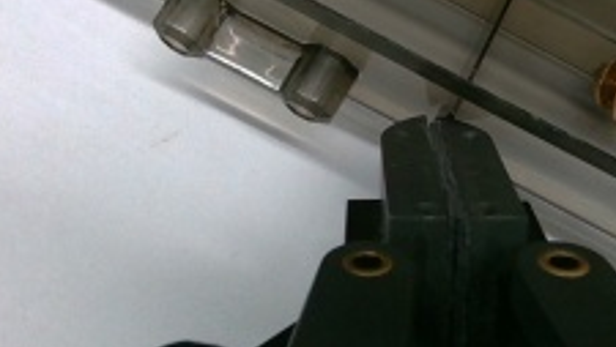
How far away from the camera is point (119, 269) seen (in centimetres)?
11.5

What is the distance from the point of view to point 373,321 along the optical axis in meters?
0.062

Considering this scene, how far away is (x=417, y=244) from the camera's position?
76 millimetres

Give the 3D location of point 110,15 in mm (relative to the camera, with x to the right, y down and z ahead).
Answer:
(-40, -33, 126)

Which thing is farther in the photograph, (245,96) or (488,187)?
(245,96)

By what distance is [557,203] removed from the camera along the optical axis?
0.118m

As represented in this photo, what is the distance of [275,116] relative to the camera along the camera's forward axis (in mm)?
122

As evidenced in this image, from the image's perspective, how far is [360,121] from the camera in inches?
4.79

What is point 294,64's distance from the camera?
94mm

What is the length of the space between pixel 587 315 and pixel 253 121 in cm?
7.8

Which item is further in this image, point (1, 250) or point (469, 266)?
point (1, 250)

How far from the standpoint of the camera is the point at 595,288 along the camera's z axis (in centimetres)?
6.4

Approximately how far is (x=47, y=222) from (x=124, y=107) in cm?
2.5

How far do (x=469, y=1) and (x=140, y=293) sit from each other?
3.52 inches

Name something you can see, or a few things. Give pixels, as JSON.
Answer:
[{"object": "clear bar handle", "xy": [255, 56]}]

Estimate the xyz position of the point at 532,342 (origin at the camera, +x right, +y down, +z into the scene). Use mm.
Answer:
(25, 19, 64)

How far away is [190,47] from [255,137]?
0.071ft
